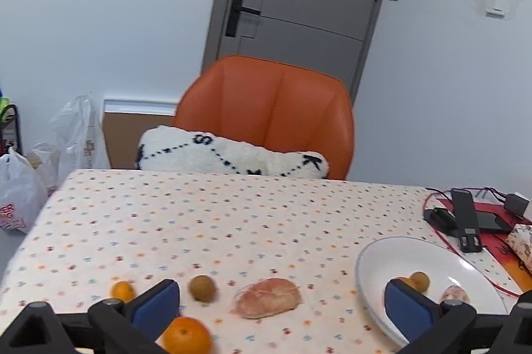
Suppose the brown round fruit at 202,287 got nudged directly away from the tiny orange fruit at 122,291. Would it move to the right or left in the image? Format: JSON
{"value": "right"}
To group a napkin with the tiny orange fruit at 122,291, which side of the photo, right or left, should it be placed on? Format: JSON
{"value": "left"}
